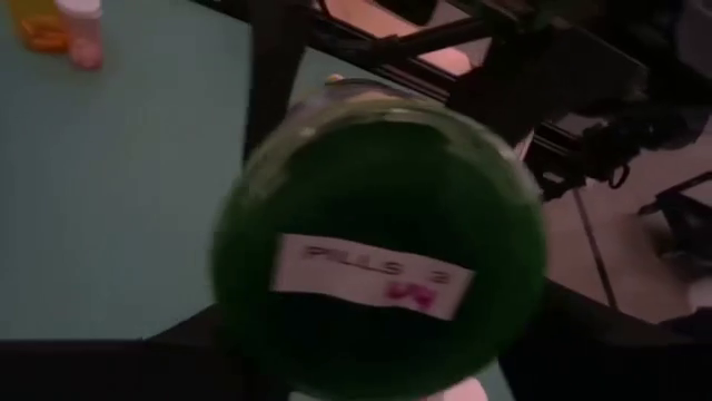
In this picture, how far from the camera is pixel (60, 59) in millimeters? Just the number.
288
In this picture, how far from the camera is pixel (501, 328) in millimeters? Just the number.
66
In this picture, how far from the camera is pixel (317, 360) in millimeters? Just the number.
65
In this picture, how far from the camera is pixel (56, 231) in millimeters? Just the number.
237
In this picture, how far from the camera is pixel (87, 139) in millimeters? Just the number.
271
